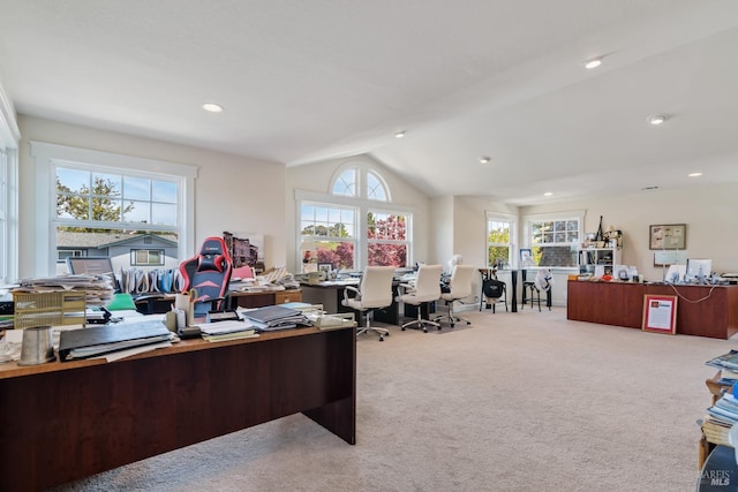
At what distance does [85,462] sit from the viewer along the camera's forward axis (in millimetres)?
1497

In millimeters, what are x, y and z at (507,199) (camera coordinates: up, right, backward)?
(1002, 3018, -8031)

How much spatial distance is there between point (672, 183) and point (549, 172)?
243 centimetres

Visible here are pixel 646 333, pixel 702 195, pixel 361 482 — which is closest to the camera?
pixel 361 482

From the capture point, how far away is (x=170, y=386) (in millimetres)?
1698

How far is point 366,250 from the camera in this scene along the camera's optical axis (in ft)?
21.4

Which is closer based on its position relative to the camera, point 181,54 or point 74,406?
point 74,406

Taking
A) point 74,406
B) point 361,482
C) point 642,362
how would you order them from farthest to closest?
point 642,362 → point 361,482 → point 74,406

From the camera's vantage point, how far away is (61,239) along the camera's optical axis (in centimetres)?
351

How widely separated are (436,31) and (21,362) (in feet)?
7.91

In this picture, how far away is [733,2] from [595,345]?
361 centimetres

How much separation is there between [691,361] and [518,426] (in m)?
2.80

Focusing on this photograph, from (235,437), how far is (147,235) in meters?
2.66

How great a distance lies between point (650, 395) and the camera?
289cm

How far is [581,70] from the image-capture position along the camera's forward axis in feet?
9.75

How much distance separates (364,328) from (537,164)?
3.60 m

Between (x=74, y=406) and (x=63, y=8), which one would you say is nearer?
(x=74, y=406)

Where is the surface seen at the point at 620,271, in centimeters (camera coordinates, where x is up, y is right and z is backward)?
(-40, 402, -589)

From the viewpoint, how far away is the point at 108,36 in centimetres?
206

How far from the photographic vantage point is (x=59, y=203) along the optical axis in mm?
3514

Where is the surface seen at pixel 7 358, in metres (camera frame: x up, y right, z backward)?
(-0.40, -1.26, -1.29)

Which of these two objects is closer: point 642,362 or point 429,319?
point 642,362

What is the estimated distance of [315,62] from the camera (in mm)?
2406
